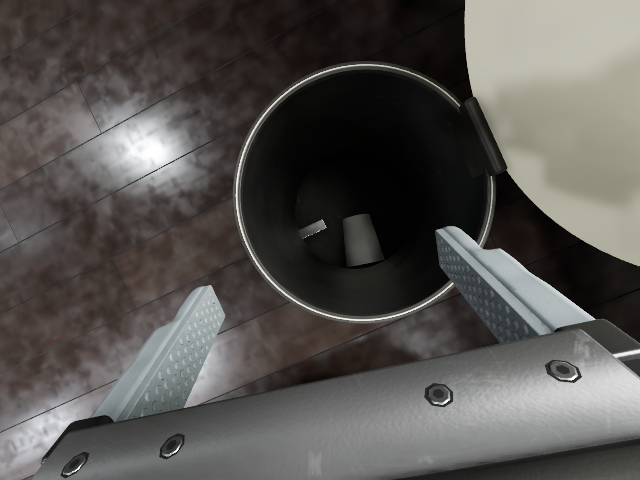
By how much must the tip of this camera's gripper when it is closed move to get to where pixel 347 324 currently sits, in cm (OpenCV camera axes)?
(5.6, 16.1, 49.5)

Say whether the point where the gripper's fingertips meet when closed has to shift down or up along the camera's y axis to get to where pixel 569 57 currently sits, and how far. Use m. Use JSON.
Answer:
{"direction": "up", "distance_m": 0.120}

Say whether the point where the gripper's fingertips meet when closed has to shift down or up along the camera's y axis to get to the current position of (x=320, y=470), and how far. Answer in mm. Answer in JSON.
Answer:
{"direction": "down", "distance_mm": 18}

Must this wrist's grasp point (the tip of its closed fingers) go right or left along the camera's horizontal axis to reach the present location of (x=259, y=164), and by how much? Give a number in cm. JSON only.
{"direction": "left", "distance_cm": 7.0}

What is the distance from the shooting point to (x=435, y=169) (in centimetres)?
41.6

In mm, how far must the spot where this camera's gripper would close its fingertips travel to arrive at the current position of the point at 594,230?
193

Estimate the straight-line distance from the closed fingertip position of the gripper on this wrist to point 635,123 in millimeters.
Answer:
175

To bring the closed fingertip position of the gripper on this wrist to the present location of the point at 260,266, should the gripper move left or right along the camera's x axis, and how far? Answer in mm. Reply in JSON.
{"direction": "left", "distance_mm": 61}

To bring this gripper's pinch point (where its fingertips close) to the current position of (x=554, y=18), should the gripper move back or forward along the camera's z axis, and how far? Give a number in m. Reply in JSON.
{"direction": "forward", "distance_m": 0.019}

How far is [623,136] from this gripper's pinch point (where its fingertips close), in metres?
0.175

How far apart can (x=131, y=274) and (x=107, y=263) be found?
0.202 ft

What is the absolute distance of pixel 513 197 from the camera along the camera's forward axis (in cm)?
60.3

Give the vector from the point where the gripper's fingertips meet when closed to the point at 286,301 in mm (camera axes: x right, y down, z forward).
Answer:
(-74, 114, 505)

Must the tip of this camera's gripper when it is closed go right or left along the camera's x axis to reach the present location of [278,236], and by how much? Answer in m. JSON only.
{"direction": "left", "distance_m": 0.060}

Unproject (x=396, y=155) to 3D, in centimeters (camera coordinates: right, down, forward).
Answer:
(13.3, -14.7, 53.3)

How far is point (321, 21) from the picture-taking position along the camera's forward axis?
0.619 metres

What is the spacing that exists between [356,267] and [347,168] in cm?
19.7

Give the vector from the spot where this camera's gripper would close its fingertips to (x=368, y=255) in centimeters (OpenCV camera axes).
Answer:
(8.4, 1.0, 39.3)

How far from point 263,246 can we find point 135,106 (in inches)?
21.71

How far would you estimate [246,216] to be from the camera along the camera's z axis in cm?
31.8
